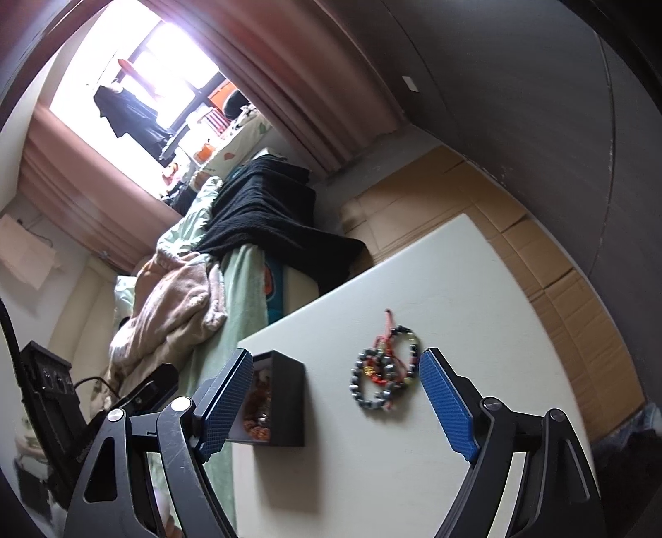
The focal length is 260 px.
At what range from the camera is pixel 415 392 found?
8.78 inches

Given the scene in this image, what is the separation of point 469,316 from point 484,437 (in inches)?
7.40

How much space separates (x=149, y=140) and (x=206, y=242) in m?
1.644

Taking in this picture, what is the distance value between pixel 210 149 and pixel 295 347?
1.901 metres

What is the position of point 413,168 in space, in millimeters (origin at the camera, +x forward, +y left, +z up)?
(1116, -383, 567)

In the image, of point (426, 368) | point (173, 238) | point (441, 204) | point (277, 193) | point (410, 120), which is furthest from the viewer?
point (410, 120)

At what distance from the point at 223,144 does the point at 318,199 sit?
2.581 feet

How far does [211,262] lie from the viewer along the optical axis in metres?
0.679

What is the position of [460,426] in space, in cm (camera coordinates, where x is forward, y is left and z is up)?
(7.0, -4.3, -4.8)

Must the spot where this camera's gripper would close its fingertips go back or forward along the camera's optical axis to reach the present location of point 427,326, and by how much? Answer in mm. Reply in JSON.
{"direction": "forward", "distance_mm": 122}

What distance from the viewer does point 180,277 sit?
0.593 meters

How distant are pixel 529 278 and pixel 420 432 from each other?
0.607 m

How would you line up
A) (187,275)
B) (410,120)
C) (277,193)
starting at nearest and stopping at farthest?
1. (187,275)
2. (277,193)
3. (410,120)

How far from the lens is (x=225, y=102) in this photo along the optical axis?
133.2cm

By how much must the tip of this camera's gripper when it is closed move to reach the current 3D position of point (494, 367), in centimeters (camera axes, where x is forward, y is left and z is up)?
(5.6, -14.0, -3.6)

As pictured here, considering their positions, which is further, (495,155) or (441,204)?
(441,204)

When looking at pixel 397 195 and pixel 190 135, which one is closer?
pixel 397 195

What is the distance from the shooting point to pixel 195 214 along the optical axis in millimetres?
1090

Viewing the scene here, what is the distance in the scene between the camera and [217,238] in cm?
71.1

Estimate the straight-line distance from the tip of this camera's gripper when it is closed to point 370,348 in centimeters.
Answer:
15.2

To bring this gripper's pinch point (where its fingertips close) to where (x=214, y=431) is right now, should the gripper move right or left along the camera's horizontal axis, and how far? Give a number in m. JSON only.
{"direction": "left", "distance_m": 0.042}

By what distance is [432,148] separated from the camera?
3.638 ft

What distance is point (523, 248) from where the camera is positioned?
60.9 centimetres

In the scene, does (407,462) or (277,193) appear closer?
(407,462)

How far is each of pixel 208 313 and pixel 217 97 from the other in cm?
214.3

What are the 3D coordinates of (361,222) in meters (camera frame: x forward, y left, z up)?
(1.140, -0.121, 0.283)

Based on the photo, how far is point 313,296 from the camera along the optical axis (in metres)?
0.840
